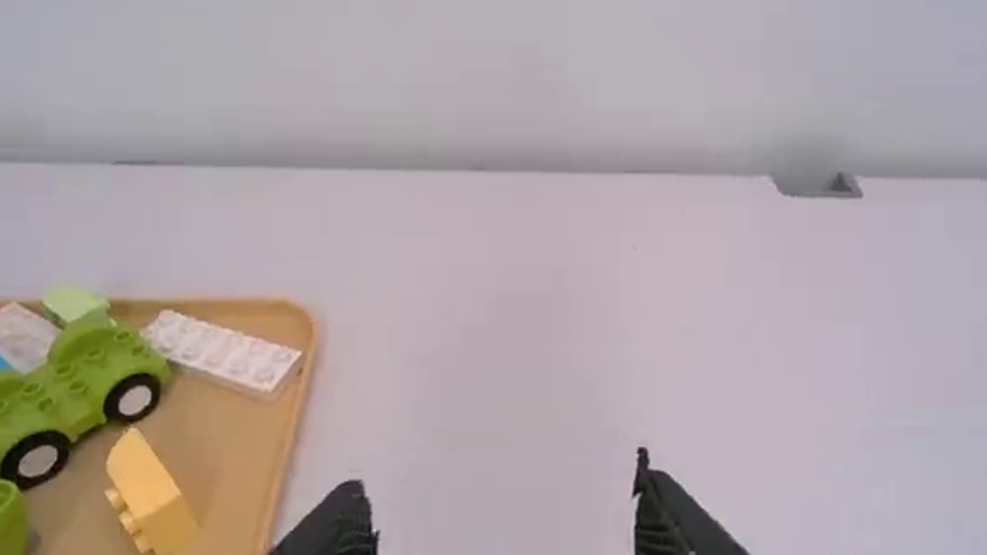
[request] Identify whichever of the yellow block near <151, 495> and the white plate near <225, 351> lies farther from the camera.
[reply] the white plate
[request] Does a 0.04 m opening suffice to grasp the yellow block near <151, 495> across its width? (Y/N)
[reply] Y
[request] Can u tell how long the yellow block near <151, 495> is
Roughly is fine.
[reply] approx. 6 cm
